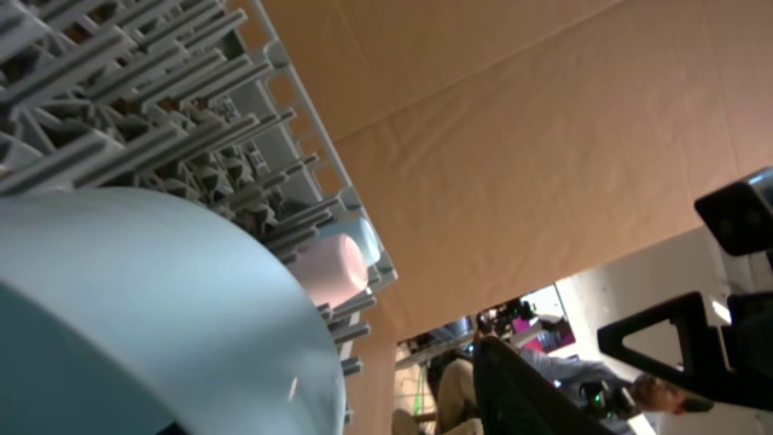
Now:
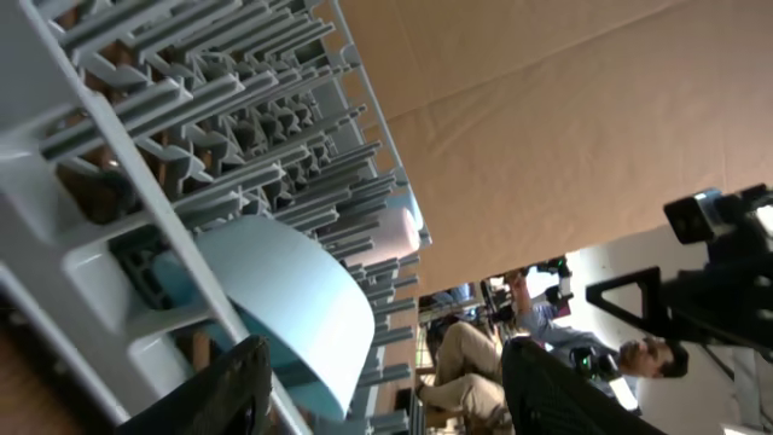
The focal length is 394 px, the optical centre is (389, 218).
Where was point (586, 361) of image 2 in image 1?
[599, 398]
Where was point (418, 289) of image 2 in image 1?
[395, 333]
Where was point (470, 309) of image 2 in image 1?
[467, 345]
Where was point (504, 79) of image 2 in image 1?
[470, 81]
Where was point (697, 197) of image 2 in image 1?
[751, 182]
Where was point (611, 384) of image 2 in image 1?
[630, 422]
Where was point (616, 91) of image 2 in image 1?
[600, 85]
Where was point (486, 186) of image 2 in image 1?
[462, 206]
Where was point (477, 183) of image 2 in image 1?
[452, 203]
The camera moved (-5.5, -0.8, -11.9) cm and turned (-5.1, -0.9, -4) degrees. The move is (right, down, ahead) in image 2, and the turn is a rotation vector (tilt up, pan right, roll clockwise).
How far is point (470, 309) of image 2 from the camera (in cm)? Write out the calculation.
Match in image 1: (467, 345)
Lens distortion: small
Corrected for the turn = (467, 345) rotated by (5.1, 0.9, 4) degrees = (464, 313)
Disparity in x = 464 - 470 = -6 px, too small to triangulate
Estimated depth ~ 244.6 cm
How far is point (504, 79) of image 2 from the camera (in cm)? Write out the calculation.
Match in image 1: (470, 81)
Lens distortion: small
Corrected for the turn = (470, 81) rotated by (5.1, 0.9, 4) degrees = (490, 46)
Disparity in y = 46 - 79 = -33 px
Pixels from centre = 46 - 218 = -172 px
Depth = (focal length * move down - pixels from centre * move ahead) / disparity = (394 * (-0.8) - (-172) * (-11.9)) / (-33) = (-315.2 - 2046.8) / (-33) = -2362 / (-33) = 71.6 cm
